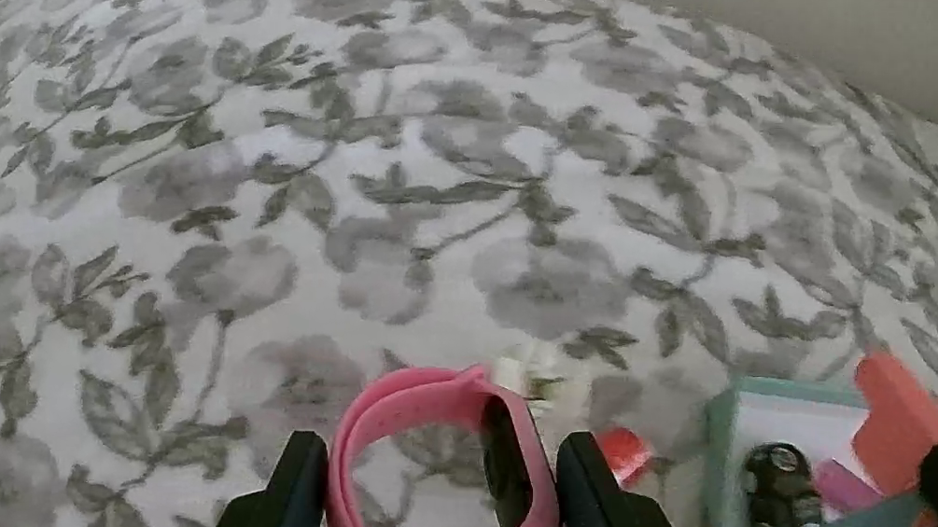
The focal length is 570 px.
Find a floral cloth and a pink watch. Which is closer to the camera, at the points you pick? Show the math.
Floral cloth: at (115, 228), depth ≈ 28.3 cm
Pink watch: at (411, 397), depth ≈ 12.9 cm
Compare the depths: 12.9 < 28.3
Closer: pink watch
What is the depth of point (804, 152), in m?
0.34
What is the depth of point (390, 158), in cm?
31.1
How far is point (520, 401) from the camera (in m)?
0.12
